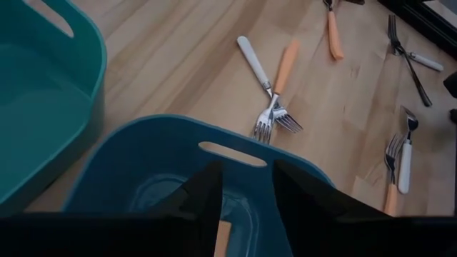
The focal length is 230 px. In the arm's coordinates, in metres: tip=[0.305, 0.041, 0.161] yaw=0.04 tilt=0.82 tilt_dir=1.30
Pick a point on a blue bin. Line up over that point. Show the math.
Blue bin: pixel (150, 155)
Going straight down, the gripper lands at: (191, 207)
Error right in the picture ≈ -0.050 m
Error up in the picture ≈ 0.037 m
Picture right, in the arm's axes = (cos(yaw), sin(yaw)) = (cos(0.04), sin(0.04)) = (0.999, 0.040)
Picture up, in the arm's axes = (-sin(yaw), cos(yaw)) = (-0.040, 0.999)
Move = error right × picture right + error up × picture up = -0.050 × (0.999, 0.040) + 0.037 × (-0.040, 0.999) = (-0.051, 0.035) m
Target = tip + move = (0.305, 0.041) + (-0.051, 0.035) = (0.254, 0.076) m
Distance to move = √((-0.051)² + 0.035²) = 0.062 m
Lined up before moving (within 0.02 m)? 0.062 ≥ 0.02, so no
